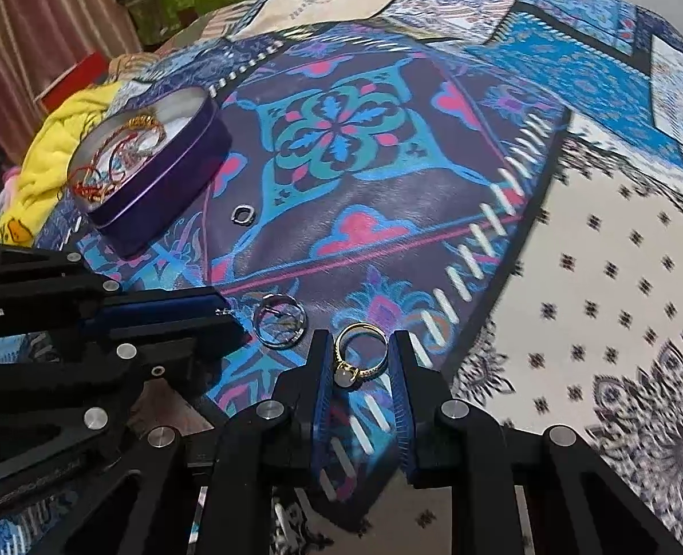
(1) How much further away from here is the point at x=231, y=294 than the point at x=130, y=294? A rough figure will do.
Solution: 22 mm.
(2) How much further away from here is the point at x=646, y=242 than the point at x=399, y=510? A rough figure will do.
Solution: 22 mm.
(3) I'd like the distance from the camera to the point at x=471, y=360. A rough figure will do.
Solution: Around 123 mm.
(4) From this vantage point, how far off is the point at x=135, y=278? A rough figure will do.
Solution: Around 146 mm.
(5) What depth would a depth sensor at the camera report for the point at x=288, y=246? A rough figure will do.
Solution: Depth: 147 mm.
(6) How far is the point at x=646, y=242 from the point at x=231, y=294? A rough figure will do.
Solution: I get 184 mm.
